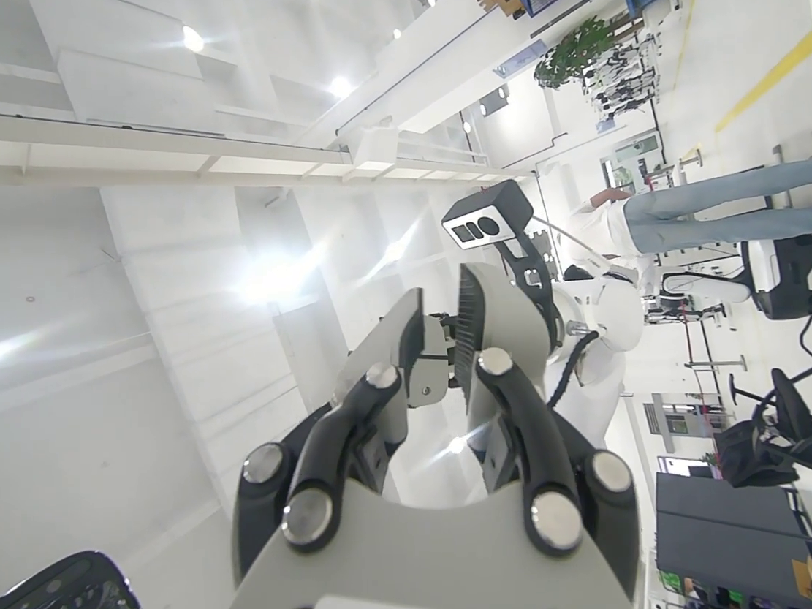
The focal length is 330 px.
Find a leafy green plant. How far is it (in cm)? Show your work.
Position in the image: (564, 63)
Edge pixels: (561, 39), (586, 67)
Size in the image = √((586 − 561)² + (67 − 39)²) = 38 px
True size ≈ 53.7 cm
Distance = focal length × true size ÷ size in the image = 330 × 53.7 ÷ 38 = 466.3 cm
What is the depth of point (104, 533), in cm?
366.7
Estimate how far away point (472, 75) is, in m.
4.887
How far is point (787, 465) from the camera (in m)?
1.865
